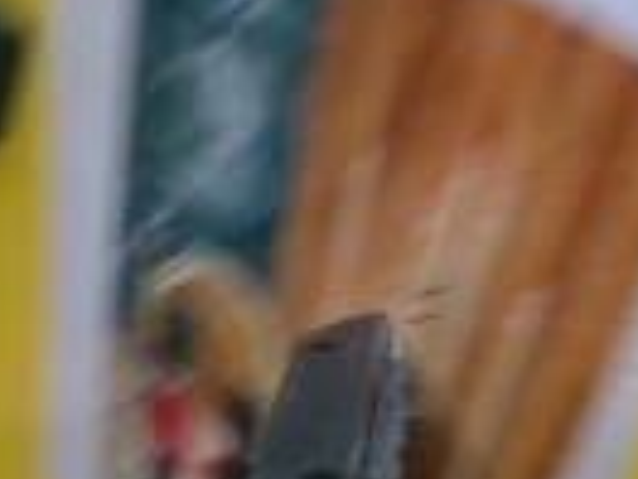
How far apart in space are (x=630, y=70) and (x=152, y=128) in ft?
0.23

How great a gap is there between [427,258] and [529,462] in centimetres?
2.4

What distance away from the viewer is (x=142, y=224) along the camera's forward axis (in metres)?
0.15

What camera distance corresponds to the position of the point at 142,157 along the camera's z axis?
0.14 meters

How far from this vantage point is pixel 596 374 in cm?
9.8

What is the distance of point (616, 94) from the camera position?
9.1 cm

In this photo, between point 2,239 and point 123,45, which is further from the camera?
point 2,239

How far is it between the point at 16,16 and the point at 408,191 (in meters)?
0.07

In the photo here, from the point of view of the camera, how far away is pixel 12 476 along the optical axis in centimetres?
19.0

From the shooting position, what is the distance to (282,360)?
13.4 cm

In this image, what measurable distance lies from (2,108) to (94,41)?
1.9 centimetres

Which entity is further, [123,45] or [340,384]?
[123,45]

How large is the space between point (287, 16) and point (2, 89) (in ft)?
0.16

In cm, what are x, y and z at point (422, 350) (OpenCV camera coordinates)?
(1.2, 1.2, 11.5)

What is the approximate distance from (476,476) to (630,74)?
4.6 centimetres

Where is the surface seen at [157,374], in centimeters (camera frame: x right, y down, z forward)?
(-2.3, 2.0, 15.4)

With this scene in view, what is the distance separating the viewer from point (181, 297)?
0.15 meters

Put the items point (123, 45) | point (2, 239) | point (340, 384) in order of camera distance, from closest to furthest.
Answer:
point (340, 384) → point (123, 45) → point (2, 239)

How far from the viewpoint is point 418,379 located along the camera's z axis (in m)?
0.12

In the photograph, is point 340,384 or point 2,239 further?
point 2,239

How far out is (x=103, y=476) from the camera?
0.17m

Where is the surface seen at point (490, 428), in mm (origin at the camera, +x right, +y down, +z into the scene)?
(18, 20, 108)

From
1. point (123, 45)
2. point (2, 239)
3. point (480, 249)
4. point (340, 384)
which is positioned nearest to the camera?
point (340, 384)
